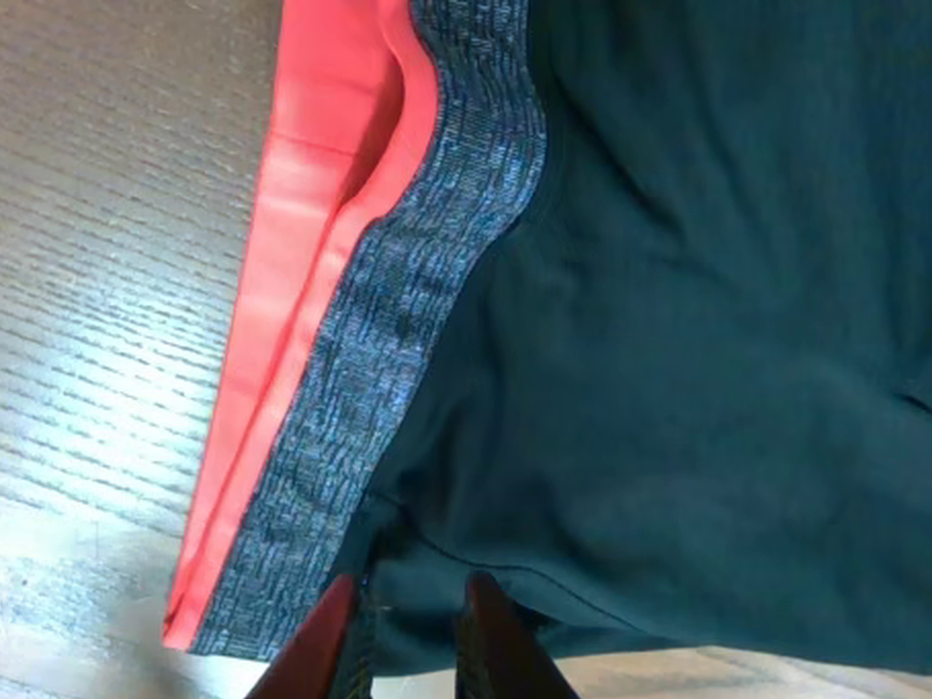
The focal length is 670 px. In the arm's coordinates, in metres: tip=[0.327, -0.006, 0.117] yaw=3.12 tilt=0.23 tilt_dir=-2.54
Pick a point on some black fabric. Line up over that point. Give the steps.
Black fabric: at (726, 437)
Going straight down, the gripper lands at: (332, 361)
Gap right in the picture ≈ 0.147 m
Gap up in the picture ≈ -0.040 m
Picture right, in the arm's axes = (cos(yaw), sin(yaw)) = (cos(3.12), sin(3.12)) = (-1.000, 0.022)
Picture up, in the arm's axes = (-sin(yaw), cos(yaw)) = (-0.022, -1.000)
Move = gap right * picture right + gap up * picture up = 0.147 * (-1.000, 0.022) + (-0.040) * (-0.022, -1.000) = (-0.146, 0.043) m
Target = tip + move = (0.327, -0.006) + (-0.146, 0.043) = (0.181, 0.037) m
Distance to move = sqrt((-0.146)^2 + 0.043^2) = 0.152 m
Lined up already (within 0.02 m)? 0.152 >= 0.02, so no
